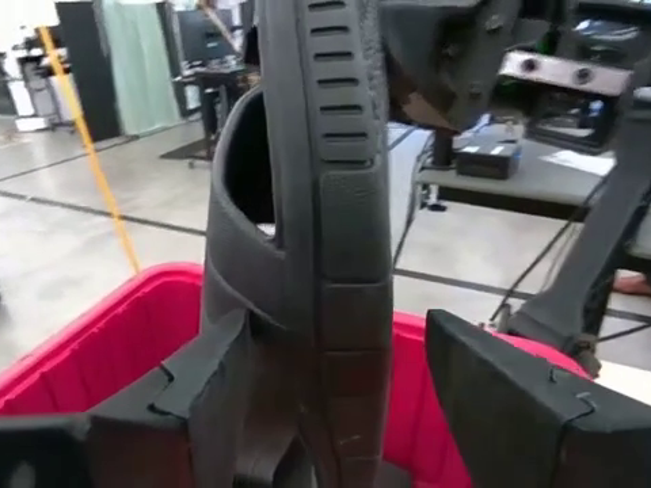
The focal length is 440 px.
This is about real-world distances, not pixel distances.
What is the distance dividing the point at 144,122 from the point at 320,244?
6.08 m

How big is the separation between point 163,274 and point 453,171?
0.72 meters

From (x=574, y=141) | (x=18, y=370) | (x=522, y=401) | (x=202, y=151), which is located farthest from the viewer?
(x=202, y=151)

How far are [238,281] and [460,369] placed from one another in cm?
5.5

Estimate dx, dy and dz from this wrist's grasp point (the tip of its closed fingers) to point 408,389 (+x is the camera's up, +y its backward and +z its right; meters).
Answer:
(-0.120, -0.315, 0.076)

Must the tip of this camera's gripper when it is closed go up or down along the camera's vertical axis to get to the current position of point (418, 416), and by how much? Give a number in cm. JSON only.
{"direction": "down", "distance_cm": 15.0}

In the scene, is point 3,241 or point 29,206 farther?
point 29,206

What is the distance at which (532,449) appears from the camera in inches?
2.71

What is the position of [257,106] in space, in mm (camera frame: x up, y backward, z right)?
(40, -127, -20)

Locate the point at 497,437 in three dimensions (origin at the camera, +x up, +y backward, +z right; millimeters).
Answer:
(-34, -78, 30)

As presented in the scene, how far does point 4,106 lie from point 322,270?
7.14 meters

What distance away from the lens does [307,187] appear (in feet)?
0.30

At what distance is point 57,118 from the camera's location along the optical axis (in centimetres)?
577.0

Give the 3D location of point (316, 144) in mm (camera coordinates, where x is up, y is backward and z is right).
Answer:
(21, -92, -2)

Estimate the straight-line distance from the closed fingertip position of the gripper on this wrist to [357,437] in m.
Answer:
0.03

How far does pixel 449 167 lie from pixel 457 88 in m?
0.85

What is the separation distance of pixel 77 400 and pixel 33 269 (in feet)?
9.27

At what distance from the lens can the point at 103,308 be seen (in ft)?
1.35

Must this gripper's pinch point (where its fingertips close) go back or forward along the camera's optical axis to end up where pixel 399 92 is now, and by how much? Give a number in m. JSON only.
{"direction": "forward", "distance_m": 0.066}

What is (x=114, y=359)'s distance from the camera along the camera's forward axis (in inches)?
16.80

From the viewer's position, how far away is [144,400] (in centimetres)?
6.1

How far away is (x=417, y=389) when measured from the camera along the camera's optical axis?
16.58 inches

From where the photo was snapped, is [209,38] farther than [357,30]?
Yes

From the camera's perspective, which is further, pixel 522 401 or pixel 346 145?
pixel 346 145

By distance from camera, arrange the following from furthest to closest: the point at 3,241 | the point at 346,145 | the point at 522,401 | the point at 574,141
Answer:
the point at 3,241 > the point at 574,141 > the point at 346,145 > the point at 522,401

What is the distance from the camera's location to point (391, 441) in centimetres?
46.4

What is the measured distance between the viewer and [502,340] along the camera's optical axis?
0.290 ft
